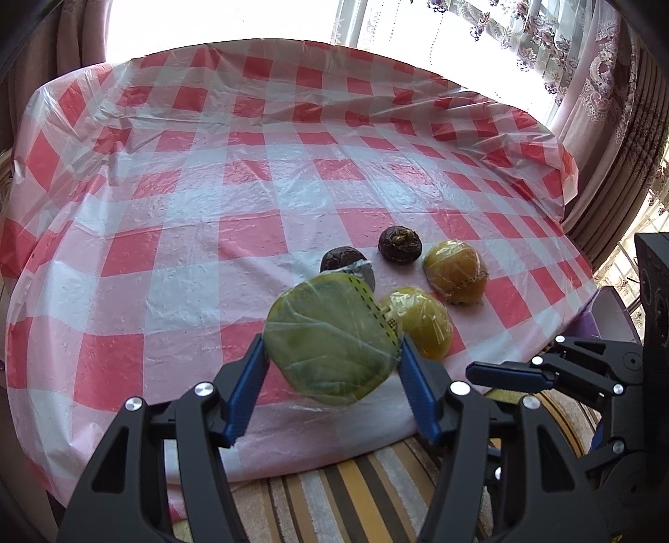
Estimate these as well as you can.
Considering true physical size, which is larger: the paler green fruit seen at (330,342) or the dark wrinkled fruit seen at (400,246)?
paler green fruit
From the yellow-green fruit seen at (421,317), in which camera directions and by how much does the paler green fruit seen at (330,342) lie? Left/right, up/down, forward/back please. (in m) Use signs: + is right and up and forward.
(-0.06, +0.00, -0.04)
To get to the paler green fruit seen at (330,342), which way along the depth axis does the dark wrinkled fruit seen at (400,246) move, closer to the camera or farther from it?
closer
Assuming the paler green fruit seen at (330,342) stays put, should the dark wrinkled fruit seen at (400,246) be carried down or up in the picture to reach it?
down
